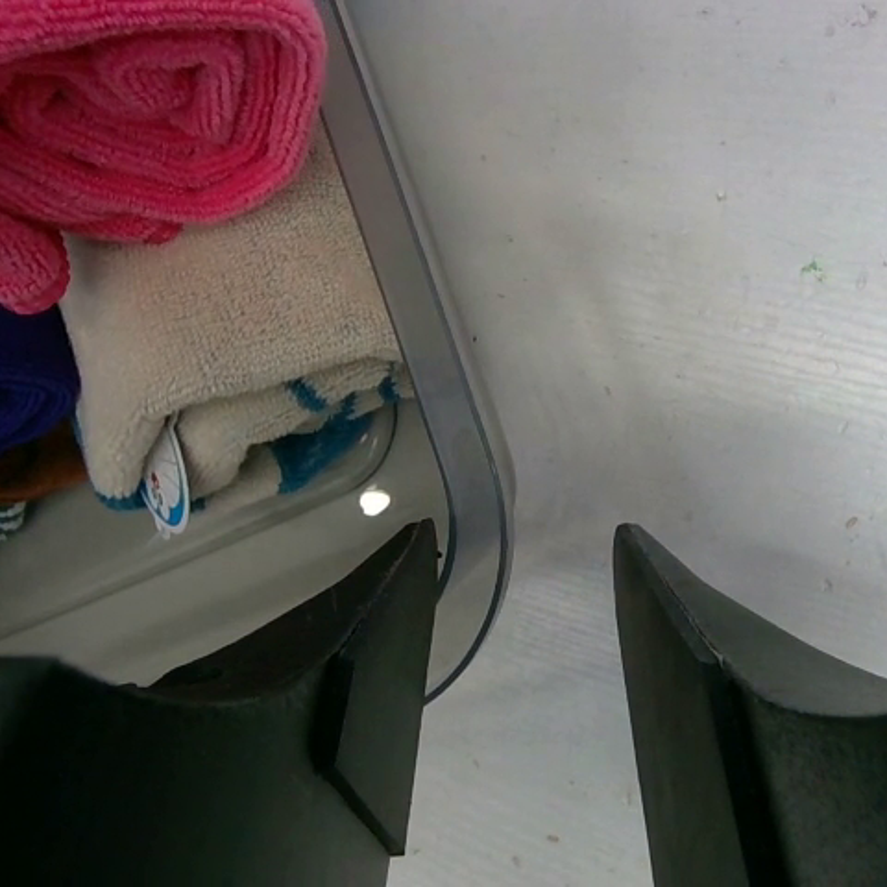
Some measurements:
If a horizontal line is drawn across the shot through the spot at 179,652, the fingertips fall above it.
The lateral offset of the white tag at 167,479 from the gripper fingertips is 9.2 cm to the left.
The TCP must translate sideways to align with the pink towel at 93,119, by 7.8 cm to the left.
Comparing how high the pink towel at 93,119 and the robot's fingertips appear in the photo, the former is higher.
